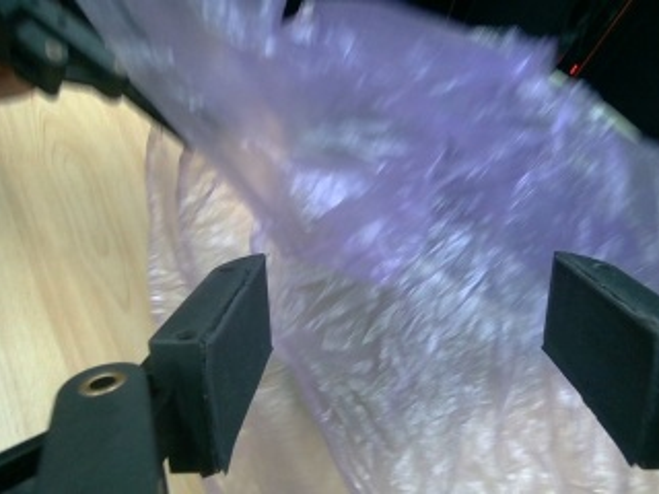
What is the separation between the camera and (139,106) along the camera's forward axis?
8.00 inches

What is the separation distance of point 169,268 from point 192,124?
6.39 inches

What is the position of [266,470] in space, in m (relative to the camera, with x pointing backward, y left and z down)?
(-0.272, 0.037, 0.134)

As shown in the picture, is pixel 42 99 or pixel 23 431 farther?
pixel 42 99

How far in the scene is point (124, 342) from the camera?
29.8cm

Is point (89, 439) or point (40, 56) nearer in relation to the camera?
point (89, 439)

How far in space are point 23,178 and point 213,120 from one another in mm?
237

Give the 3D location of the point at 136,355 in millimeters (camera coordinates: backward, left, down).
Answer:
(-295, 121, 69)

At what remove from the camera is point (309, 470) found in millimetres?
277

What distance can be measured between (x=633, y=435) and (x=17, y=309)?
0.332m

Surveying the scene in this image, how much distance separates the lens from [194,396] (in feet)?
0.226

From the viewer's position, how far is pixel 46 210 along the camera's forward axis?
0.344 meters

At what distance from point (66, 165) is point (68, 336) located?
0.154 meters

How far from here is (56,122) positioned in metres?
0.400

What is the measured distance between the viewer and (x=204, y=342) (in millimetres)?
68

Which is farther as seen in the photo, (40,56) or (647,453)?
(40,56)

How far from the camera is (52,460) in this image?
0.051m

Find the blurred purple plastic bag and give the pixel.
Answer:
[417, 217]
